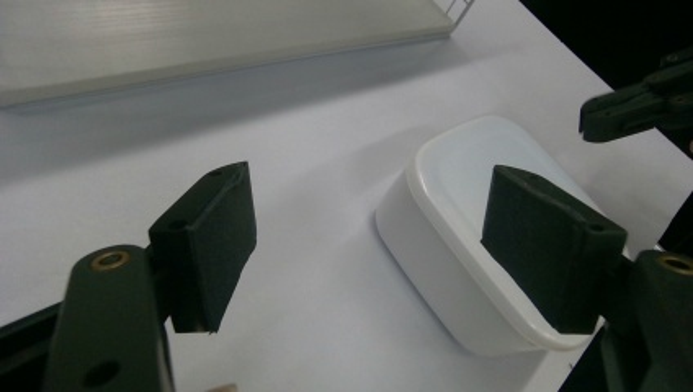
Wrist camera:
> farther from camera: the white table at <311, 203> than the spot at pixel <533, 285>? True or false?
True.
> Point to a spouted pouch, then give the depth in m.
Not visible.
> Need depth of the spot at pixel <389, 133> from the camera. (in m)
0.282 meters.
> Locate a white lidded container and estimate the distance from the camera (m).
<466, 237>, 0.168 meters
